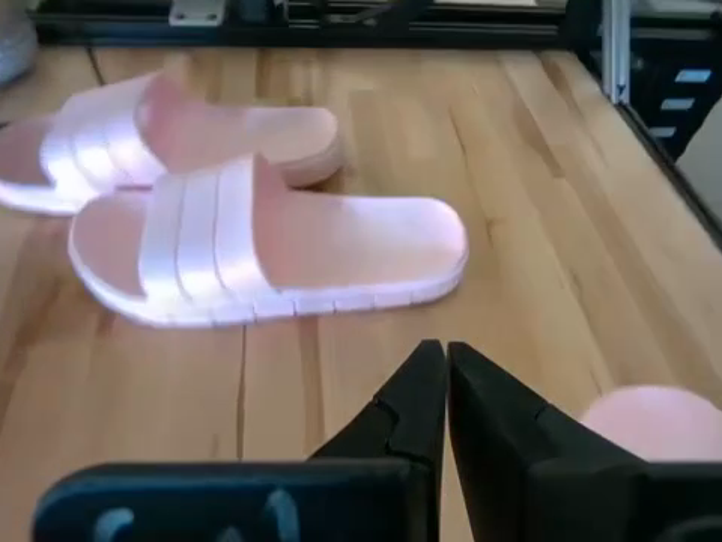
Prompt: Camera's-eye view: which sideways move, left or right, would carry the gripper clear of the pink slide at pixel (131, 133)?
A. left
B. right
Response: B.

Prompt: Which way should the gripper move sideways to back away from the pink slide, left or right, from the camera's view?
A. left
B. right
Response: B.

